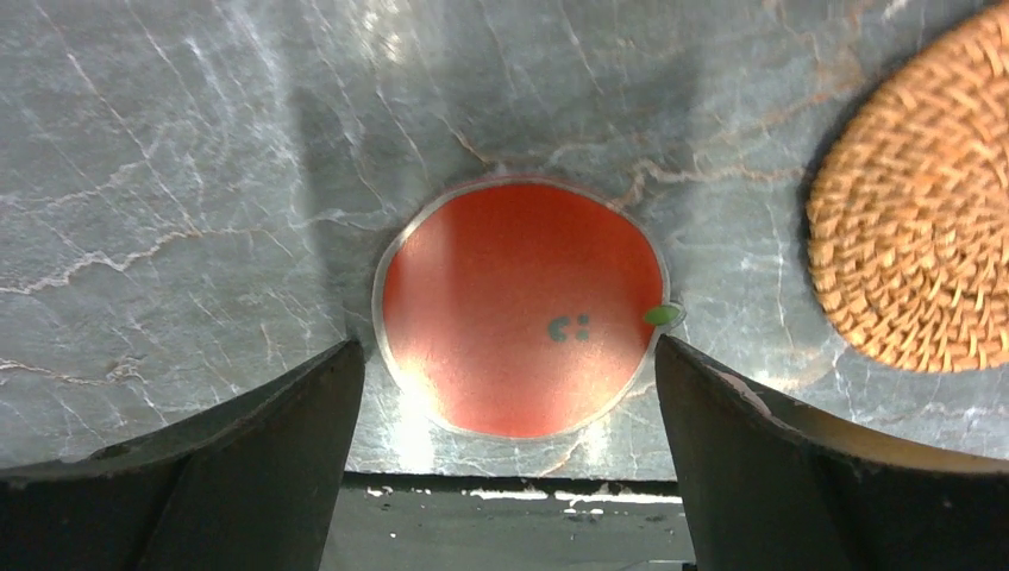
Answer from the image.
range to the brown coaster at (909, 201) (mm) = 122
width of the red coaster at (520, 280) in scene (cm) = 8.0
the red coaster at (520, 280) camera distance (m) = 0.137
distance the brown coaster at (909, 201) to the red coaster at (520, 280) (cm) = 9.6
